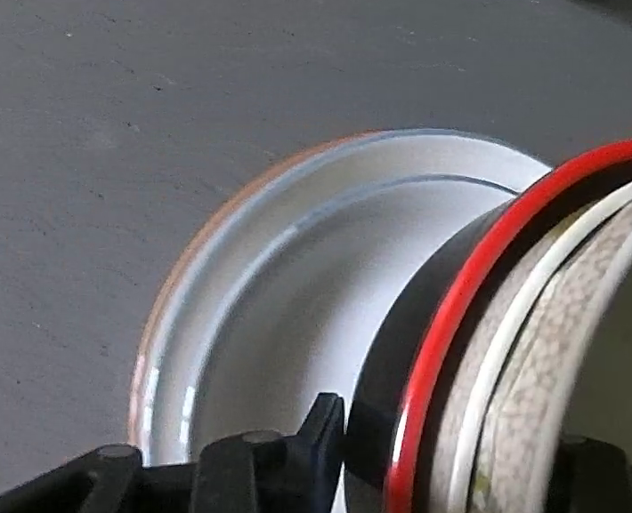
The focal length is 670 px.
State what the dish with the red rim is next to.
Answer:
The dish with the red rim is next to a white dish.
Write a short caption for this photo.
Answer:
Dishes on a grey surface
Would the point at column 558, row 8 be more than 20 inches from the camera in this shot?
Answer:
No.
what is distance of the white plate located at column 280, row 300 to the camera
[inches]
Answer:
7.7 inches.
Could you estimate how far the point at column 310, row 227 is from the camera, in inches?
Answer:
7.5 inches.
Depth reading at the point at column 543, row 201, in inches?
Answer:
4.6 inches.
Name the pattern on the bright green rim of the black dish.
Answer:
The black dish's rim is not green; it is plain red.
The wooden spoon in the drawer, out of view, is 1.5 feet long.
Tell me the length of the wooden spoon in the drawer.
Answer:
The wooden spoon in the drawer is 1.5 feet long.
